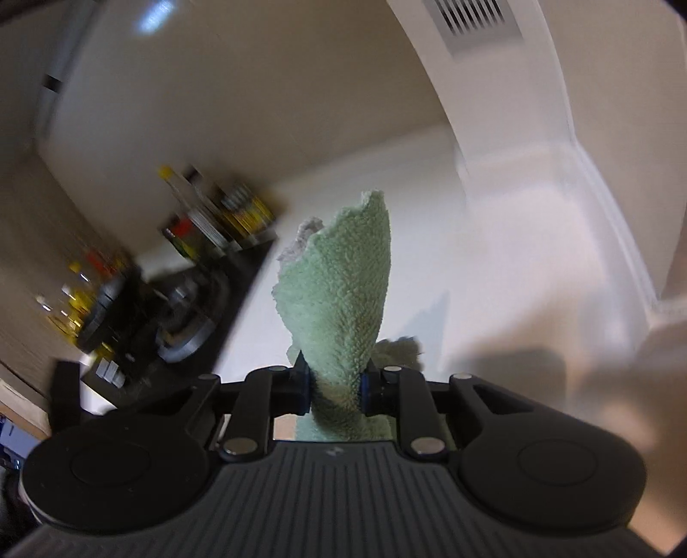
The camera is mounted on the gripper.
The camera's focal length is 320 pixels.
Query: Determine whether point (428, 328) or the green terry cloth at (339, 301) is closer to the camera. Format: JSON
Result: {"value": "green terry cloth at (339, 301)"}
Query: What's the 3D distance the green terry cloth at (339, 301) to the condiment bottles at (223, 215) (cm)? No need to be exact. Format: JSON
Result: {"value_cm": 59}
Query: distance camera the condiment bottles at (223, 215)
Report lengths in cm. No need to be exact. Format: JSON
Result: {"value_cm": 63}
